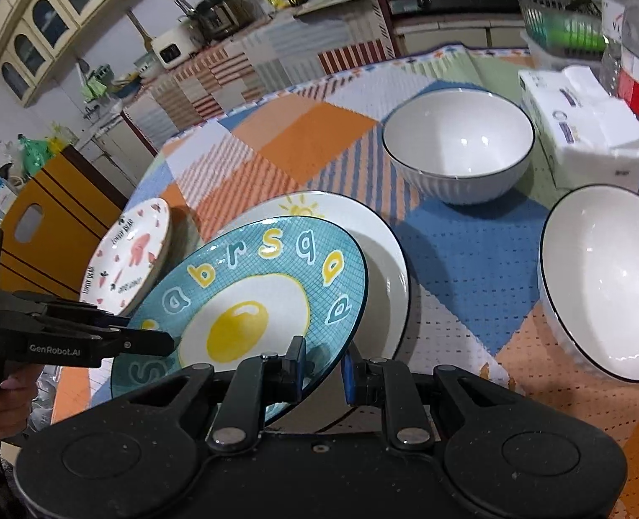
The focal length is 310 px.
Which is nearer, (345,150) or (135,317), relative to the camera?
(135,317)

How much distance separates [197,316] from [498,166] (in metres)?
0.261

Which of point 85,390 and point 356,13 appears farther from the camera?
point 356,13

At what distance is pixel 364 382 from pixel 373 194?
0.696ft

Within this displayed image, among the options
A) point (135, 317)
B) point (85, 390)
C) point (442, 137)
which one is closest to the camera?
point (135, 317)

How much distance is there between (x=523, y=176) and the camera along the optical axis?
0.223 meters

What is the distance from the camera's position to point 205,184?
1.365 feet

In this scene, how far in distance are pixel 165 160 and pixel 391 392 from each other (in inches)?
24.18

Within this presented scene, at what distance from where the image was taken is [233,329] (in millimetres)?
203

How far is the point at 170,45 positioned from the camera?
1.124 m

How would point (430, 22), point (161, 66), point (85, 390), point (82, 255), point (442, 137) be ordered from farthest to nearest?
point (161, 66), point (430, 22), point (82, 255), point (85, 390), point (442, 137)

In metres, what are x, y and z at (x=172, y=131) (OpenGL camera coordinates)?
(-0.760, 0.675, -1.404)

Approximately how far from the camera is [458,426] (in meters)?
0.061

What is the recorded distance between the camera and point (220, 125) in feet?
1.699

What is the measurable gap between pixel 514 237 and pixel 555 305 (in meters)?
0.099

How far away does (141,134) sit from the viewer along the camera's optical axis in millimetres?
1421

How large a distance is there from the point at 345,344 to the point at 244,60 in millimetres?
1305

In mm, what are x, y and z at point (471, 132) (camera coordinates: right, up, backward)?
(129, 111, -229)

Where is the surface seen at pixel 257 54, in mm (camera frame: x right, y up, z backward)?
(-247, 824, -1039)

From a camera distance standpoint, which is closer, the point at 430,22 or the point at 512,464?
the point at 512,464

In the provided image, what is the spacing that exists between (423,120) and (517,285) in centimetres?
15.7

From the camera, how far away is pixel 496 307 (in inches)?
7.18

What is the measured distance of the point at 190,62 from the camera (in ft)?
3.757
